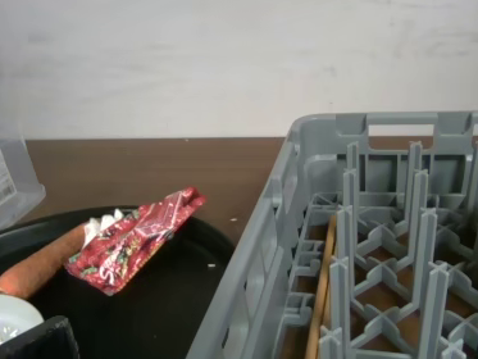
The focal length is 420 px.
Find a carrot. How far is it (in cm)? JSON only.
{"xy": [27, 275], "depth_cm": 36.2}
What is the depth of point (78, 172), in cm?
60.8
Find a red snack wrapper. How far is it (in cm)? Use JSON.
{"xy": [110, 259], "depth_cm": 36.9}
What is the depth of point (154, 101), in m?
0.664
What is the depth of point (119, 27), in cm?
61.3
